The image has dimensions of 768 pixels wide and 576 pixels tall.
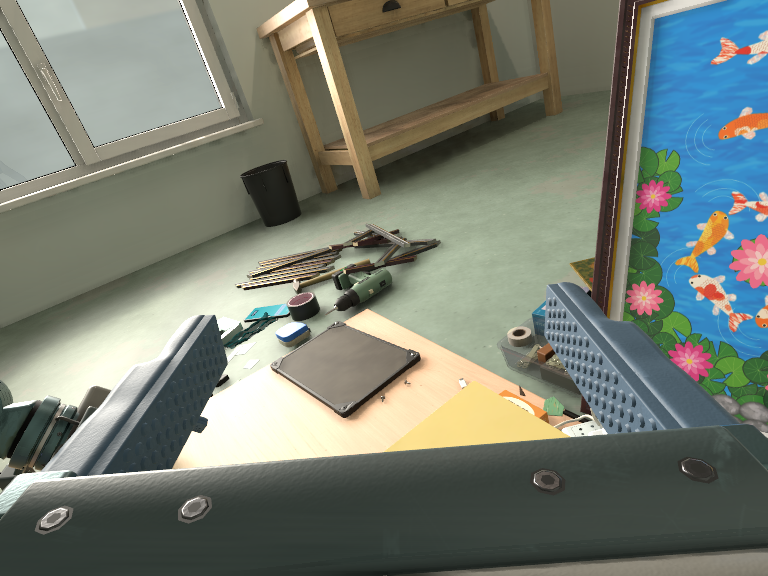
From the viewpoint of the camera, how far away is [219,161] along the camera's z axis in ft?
7.98

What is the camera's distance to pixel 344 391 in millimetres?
931

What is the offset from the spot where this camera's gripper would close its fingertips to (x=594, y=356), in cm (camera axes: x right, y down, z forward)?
(5.5, 0.5, -4.0)

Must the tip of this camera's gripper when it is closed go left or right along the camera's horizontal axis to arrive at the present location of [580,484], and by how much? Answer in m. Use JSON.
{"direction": "right", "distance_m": 0.028}

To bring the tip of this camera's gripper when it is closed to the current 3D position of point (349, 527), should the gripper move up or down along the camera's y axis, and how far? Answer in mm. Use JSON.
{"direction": "down", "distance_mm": 19}

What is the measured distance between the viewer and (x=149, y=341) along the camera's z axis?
1.49 meters

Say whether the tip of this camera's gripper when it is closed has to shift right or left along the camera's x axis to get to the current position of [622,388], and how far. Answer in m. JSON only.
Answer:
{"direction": "right", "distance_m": 0.055}

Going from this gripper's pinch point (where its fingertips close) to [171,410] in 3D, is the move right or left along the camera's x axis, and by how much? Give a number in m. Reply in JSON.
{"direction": "left", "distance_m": 0.055}

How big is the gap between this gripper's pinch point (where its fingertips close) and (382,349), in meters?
0.87

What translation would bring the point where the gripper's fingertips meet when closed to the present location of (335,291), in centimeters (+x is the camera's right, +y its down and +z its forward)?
(-14.5, -0.2, 126.2)

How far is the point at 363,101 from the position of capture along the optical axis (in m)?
2.78

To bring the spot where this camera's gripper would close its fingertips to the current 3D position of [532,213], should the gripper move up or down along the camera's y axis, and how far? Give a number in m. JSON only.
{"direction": "up", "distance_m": 0.254}

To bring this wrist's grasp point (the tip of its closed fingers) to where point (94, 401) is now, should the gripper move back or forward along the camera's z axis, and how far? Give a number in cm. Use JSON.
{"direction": "forward", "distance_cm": 33.1}

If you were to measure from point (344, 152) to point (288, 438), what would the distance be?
1.74m

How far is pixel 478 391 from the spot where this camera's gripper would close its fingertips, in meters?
0.35

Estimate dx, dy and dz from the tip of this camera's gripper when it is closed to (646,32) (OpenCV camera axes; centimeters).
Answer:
(34.8, -35.1, 46.6)

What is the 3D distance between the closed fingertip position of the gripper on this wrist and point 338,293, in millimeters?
1250

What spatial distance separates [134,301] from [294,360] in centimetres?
113.7

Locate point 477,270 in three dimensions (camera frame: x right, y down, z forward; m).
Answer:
(0.252, -0.047, 1.282)

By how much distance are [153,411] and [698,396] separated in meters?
0.12
